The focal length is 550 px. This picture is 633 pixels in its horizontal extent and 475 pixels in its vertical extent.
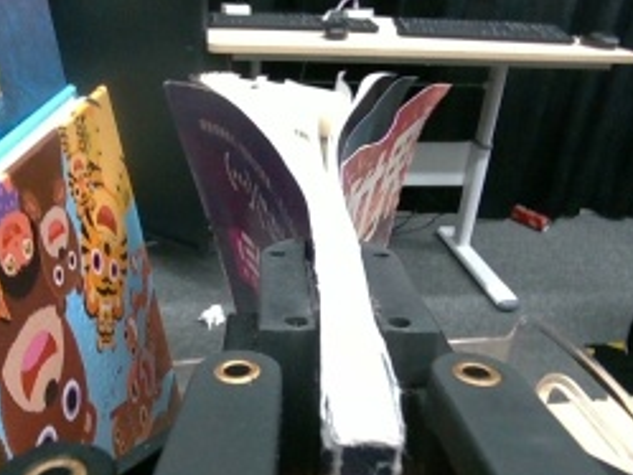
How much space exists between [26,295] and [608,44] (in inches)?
62.64

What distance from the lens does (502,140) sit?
2.105 metres

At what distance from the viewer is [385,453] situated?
0.210 ft

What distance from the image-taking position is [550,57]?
134.2cm

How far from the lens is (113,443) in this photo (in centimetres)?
17.8

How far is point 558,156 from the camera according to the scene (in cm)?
218.4

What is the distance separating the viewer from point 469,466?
62 millimetres

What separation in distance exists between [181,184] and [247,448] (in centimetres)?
154.3

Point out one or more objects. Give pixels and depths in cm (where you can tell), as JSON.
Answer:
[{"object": "purple cover", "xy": [245, 186]}, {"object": "cartoon-animal picture book", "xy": [29, 331], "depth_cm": 12.9}]

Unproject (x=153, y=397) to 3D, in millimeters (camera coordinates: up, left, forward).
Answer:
(-68, 69, 228)

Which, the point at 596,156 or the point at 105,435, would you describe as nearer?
the point at 105,435

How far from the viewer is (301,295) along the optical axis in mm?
90

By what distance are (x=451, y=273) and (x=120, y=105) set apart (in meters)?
1.151

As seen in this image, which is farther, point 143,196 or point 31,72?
point 143,196

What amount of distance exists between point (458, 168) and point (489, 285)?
0.414 m

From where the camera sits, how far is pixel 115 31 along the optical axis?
1439mm

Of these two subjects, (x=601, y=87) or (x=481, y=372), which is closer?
(x=481, y=372)

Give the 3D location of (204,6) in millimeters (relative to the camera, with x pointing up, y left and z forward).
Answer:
(536, 261, 1276)
